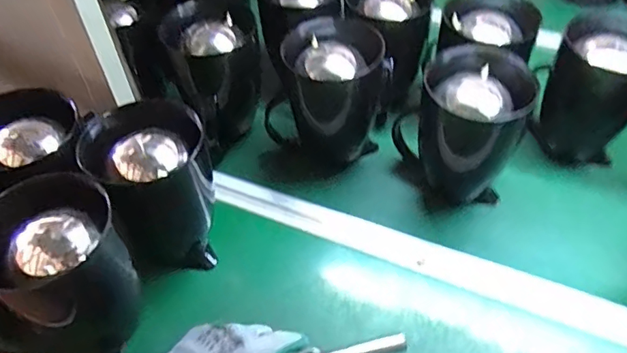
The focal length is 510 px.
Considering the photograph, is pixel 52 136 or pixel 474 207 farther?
pixel 474 207

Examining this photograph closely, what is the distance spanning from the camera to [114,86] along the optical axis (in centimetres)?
87.3

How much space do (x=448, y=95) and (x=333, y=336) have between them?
0.317 metres

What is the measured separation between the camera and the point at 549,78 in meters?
0.717

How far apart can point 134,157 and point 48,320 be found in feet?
0.625

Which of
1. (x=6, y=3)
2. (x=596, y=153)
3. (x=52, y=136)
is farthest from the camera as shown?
(x=596, y=153)

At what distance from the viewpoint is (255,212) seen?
679 mm

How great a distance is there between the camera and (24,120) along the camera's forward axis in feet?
1.855

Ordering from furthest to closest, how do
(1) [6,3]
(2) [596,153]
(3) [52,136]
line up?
(2) [596,153] → (1) [6,3] → (3) [52,136]

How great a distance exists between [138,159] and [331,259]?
26.8cm

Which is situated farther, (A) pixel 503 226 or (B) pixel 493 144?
(A) pixel 503 226

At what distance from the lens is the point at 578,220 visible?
2.252ft

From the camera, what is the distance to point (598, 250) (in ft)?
2.234

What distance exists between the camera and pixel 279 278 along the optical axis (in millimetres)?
636

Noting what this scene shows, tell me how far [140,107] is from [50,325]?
25.0 centimetres

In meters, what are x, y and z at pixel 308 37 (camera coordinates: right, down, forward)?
(-0.007, -0.186, 0.679)

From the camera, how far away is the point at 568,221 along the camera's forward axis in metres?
0.690

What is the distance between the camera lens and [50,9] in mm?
650

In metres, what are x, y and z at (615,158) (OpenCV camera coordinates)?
(0.440, -0.026, 0.740)

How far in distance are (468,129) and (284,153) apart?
26.5 centimetres

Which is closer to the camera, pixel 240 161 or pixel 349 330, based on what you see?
pixel 349 330

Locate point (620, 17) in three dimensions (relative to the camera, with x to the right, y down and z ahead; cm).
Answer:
(39.2, -20.3, 64.7)

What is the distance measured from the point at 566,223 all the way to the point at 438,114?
25.1 centimetres
